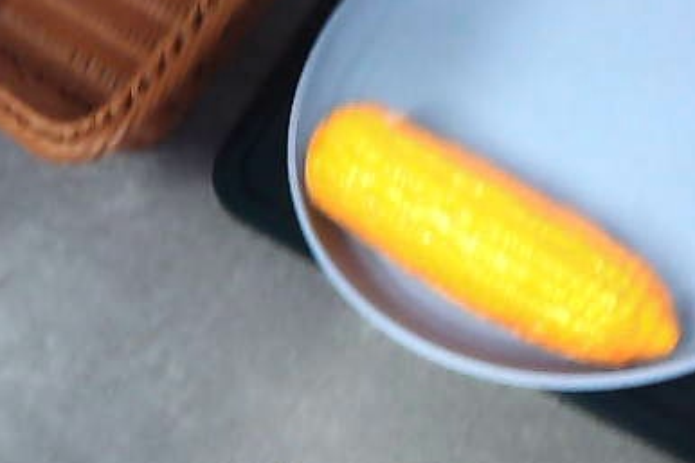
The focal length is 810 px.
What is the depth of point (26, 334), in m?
0.358
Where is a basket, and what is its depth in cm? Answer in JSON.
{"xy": [71, 0], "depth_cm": 41.0}
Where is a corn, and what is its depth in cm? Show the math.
Location: (463, 226)
Opposite edges: (311, 139), (673, 348)
Size in pixels = sqrt((673 - 311)^2 + (348 - 139)^2) = 418 px
True size: about 13.6 cm
Depth = focal length * true size / size in pixels = 810 * 13.6 / 418 = 26.4 cm
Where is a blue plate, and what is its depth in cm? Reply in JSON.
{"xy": [607, 31], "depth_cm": 31.3}
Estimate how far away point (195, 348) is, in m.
0.329
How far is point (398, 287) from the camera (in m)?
0.297
